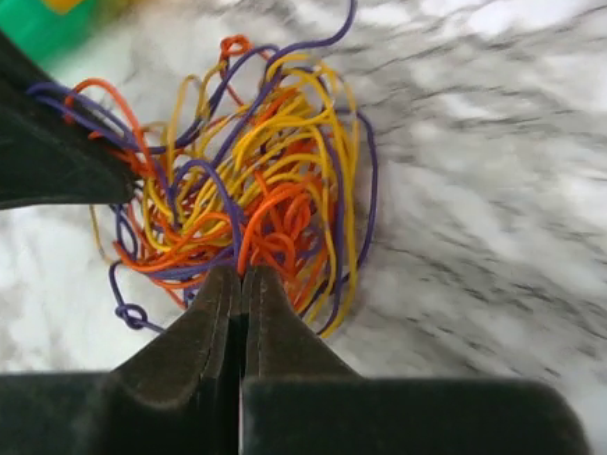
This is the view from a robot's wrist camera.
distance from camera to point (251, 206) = 17 centimeters
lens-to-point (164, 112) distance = 26 centimeters
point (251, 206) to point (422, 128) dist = 6 centimeters
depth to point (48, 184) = 17 centimeters
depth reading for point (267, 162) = 18 centimeters
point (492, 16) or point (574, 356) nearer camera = Point (574, 356)
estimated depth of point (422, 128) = 18 centimeters
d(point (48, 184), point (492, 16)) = 15 centimeters
